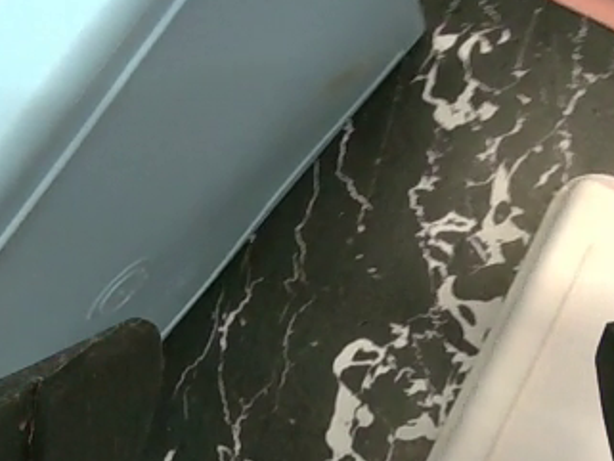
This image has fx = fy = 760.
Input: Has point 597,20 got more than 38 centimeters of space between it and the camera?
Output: no
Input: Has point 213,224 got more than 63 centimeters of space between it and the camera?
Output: no
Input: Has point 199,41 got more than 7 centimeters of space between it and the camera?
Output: yes
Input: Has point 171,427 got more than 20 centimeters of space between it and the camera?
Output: yes
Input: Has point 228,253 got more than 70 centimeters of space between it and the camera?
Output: no
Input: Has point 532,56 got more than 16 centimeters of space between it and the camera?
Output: yes
